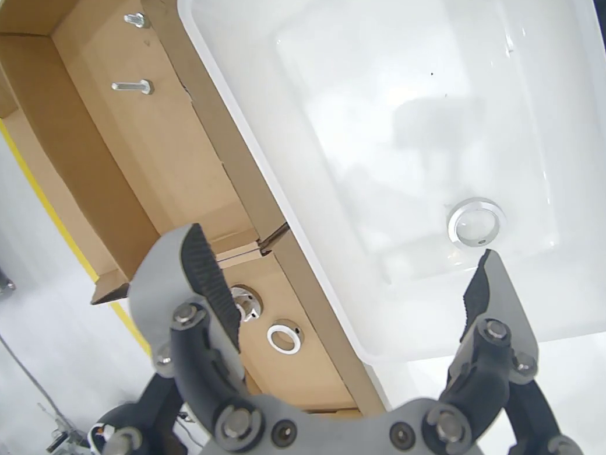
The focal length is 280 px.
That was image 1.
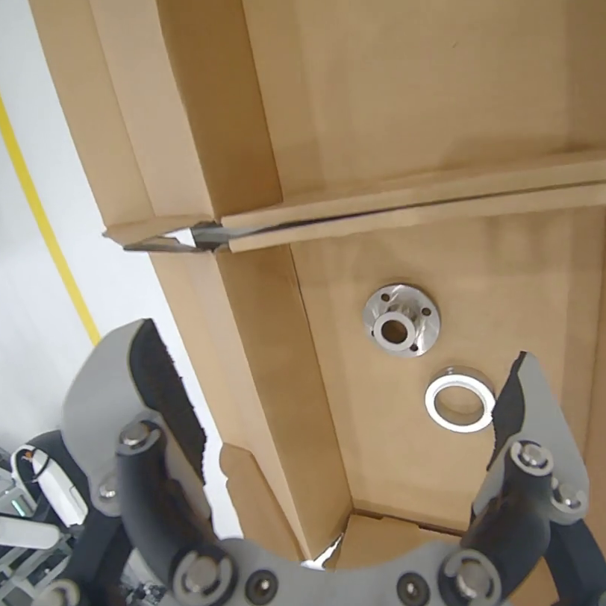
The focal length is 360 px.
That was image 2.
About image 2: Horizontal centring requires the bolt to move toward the left.
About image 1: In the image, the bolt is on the right.
